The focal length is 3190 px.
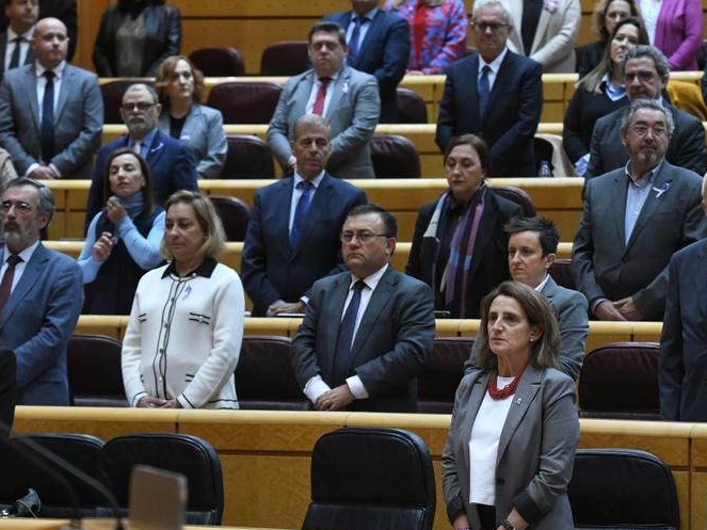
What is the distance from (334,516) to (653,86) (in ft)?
13.4

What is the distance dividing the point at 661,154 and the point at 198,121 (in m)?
3.93

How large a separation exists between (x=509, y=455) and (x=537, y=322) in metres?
0.42

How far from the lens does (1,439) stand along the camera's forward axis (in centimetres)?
396

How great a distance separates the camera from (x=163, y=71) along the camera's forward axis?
566 inches

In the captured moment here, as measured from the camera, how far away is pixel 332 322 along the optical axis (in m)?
9.88

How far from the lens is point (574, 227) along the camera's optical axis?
13344mm

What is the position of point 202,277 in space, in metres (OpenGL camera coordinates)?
(-0.48, -0.04, -10.09)

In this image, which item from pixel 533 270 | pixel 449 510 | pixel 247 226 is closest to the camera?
pixel 449 510

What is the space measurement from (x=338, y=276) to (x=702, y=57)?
6.84 m

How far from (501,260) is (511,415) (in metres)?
3.12

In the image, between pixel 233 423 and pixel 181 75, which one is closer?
pixel 233 423

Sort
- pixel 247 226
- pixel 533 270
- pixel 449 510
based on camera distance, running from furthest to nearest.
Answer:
1. pixel 247 226
2. pixel 533 270
3. pixel 449 510

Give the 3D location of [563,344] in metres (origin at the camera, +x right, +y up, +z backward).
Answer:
(0.62, -0.24, -9.39)

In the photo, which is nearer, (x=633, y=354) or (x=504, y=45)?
(x=633, y=354)

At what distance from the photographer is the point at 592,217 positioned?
1106 centimetres

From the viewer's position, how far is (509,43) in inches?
636

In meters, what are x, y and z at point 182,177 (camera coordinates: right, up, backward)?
(-0.69, 0.36, -13.01)

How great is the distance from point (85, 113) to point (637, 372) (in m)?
5.56

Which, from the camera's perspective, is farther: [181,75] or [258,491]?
[181,75]

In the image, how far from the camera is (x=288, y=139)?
1420 cm

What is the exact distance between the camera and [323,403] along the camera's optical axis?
955cm

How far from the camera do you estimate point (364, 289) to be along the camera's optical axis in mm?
9954
